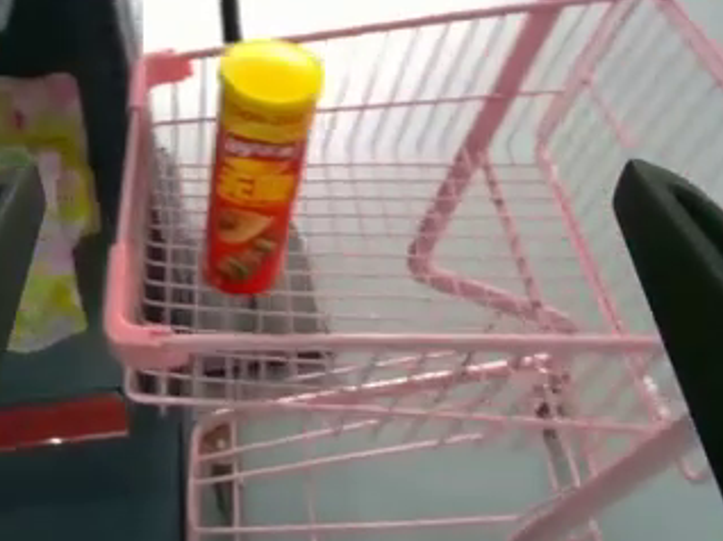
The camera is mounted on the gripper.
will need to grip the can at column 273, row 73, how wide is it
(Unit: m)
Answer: Approximately 0.061m
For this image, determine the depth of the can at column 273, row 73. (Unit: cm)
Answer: Approximately 48.5cm
